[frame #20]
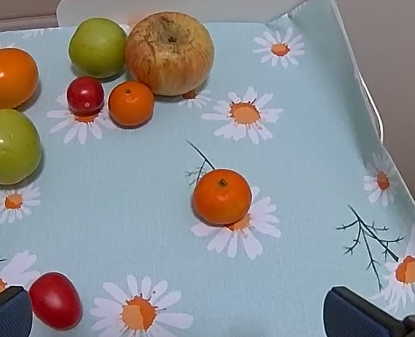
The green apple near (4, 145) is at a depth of 0.29 m.
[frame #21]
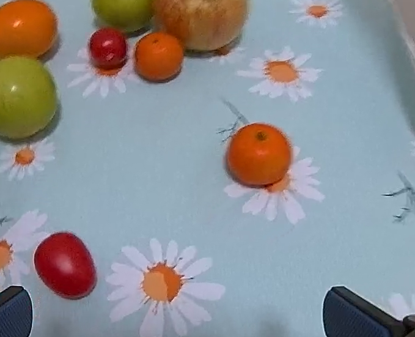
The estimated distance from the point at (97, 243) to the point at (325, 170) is 0.15 m.
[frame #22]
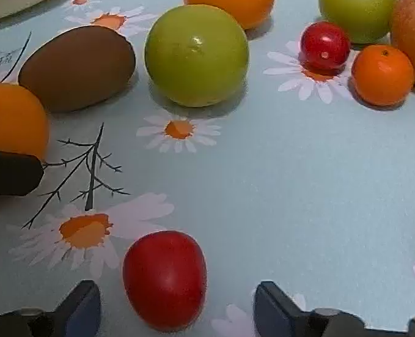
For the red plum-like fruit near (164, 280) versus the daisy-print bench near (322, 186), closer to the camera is the red plum-like fruit.
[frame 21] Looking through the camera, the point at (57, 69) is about 0.34 m away.
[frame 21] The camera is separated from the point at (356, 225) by 0.27 m.
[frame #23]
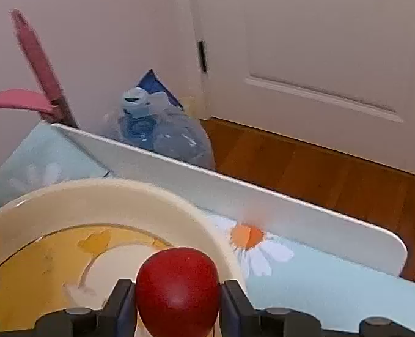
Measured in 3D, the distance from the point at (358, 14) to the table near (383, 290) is 0.95 m.
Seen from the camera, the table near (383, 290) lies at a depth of 0.26 m.
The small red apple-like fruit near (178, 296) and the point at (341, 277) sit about 0.17 m from each other.
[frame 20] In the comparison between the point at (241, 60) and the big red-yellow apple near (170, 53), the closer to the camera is the big red-yellow apple near (170, 53).
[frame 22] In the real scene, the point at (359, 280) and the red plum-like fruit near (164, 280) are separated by 0.08 m, point to point.
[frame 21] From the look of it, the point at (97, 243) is 0.25 m from the camera.
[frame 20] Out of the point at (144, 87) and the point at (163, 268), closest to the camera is the point at (163, 268).
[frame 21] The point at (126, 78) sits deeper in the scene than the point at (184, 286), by 0.10 m.
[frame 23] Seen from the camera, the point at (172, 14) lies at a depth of 1.29 m.
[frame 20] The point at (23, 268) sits 0.28 m from the camera.
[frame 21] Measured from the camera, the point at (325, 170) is 0.29 m away.
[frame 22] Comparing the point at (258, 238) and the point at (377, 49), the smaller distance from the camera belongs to the point at (258, 238).
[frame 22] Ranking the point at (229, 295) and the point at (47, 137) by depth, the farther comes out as the point at (47, 137).
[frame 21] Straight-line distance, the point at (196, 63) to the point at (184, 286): 0.18 m.
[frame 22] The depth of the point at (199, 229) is 0.19 m.
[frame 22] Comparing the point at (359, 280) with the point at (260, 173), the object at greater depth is the point at (260, 173).
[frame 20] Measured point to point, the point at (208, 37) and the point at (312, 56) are 0.12 m apart.
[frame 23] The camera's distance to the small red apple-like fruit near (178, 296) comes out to 0.13 m.
